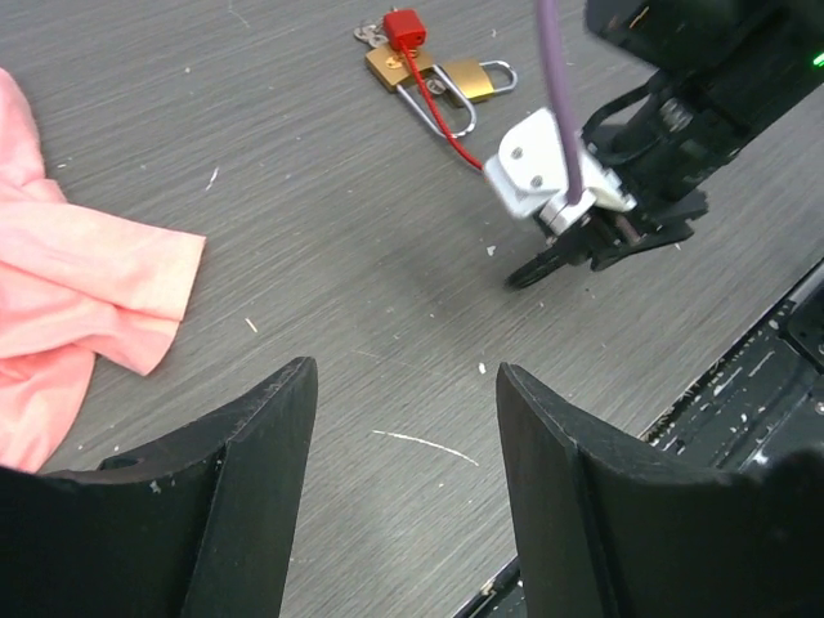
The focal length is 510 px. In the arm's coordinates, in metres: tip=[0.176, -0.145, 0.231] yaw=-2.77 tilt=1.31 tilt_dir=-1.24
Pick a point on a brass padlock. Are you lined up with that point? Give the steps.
Brass padlock: at (468, 74)
Spot straight below the gripper: (356, 466)
Offset right in the image ≈ 0.088 m
Offset up in the image ≈ 0.367 m
Image right, in the arm's axes = (cos(yaw), sin(yaw)) = (cos(-2.77), sin(-2.77)) = (-0.932, -0.363)
Image up, in the arm's axes = (-sin(yaw), cos(yaw)) = (0.363, -0.932)
Move = offset right × image right + offset up × image up = 0.088 × (-0.932, -0.363) + 0.367 × (0.363, -0.932) = (0.051, -0.374) m
New position = tip + move = (0.176, -0.145) + (0.051, -0.374) = (0.227, -0.519) m
Distance to move = √(0.051² + (-0.374)²) = 0.377 m
Lined up (within 0.02 m)? 0.377 ≥ 0.02, so no
